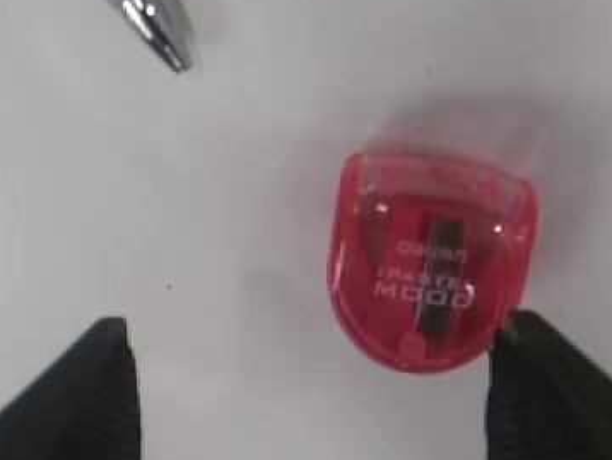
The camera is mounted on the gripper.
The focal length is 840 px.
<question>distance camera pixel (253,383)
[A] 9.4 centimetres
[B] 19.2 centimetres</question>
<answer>[B] 19.2 centimetres</answer>
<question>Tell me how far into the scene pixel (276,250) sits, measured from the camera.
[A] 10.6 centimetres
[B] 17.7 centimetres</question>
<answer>[B] 17.7 centimetres</answer>
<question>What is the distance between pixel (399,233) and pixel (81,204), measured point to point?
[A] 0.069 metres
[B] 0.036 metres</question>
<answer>[A] 0.069 metres</answer>
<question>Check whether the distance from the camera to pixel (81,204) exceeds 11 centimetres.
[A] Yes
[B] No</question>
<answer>[A] Yes</answer>
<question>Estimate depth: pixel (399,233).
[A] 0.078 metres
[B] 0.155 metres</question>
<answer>[B] 0.155 metres</answer>
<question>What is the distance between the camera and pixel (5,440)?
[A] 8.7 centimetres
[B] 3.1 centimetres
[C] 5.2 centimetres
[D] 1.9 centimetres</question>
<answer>[A] 8.7 centimetres</answer>
